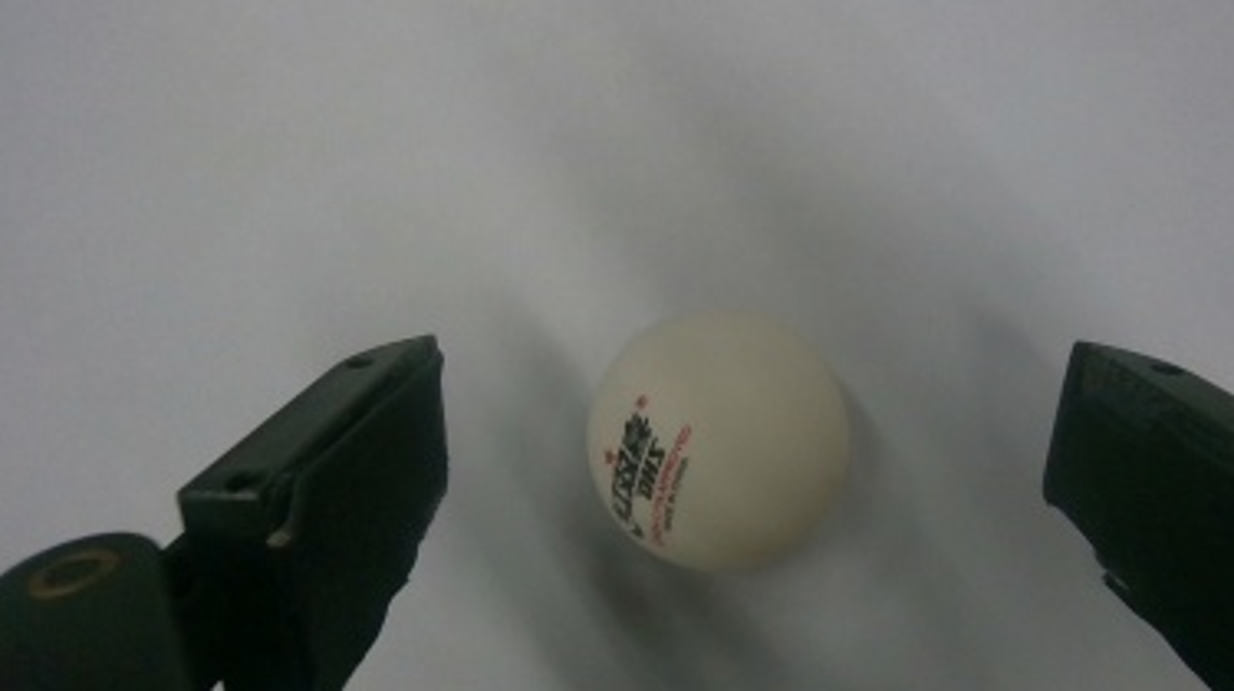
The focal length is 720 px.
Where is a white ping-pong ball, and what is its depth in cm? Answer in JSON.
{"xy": [719, 439], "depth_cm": 9.6}
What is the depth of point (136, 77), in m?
0.147
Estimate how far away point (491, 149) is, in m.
0.146
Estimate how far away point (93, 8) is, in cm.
15.1
